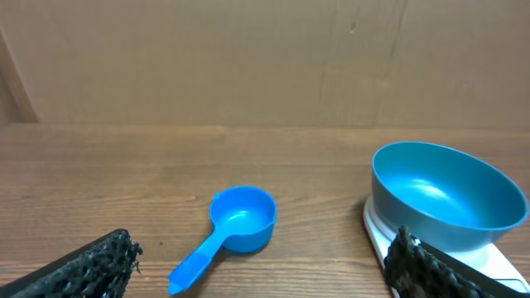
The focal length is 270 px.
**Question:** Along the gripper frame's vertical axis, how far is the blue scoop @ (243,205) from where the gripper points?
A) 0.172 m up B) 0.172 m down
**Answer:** B)

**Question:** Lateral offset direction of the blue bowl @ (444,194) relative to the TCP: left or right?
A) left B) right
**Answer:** B)

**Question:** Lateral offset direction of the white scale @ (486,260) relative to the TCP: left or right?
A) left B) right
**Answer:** B)

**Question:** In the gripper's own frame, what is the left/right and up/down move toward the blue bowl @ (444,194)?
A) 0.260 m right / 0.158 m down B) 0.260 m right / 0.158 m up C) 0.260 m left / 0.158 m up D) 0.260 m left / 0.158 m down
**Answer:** A)

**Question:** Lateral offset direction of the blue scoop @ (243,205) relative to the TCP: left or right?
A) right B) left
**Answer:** B)

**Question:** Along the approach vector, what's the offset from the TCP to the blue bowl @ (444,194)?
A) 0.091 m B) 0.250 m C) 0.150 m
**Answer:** B)

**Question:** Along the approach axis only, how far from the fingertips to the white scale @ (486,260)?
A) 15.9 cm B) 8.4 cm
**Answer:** A)

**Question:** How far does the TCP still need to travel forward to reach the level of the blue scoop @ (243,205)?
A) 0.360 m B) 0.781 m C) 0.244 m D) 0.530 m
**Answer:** C)

